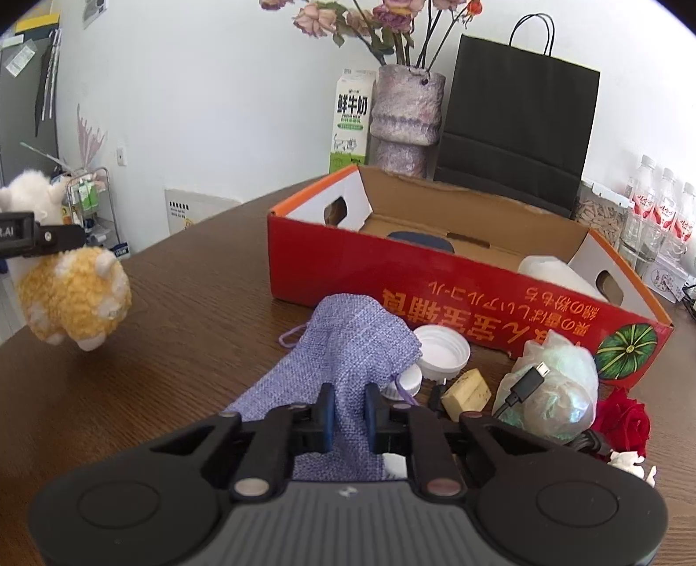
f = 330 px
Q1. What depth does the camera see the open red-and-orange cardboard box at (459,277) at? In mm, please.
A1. Around 202 mm.

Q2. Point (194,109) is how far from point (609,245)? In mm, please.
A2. Around 1108 mm.

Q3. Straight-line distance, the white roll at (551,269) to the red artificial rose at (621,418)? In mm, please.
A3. Around 169 mm.

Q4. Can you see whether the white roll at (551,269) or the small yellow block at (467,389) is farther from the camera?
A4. The white roll.

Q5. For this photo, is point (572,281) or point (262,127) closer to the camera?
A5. Point (572,281).

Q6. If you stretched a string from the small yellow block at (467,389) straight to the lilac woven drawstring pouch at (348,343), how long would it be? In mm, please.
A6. Around 86 mm.

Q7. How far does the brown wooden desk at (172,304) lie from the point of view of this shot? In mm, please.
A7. Around 244 mm.

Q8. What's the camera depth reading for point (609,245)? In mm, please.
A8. Around 294 mm.

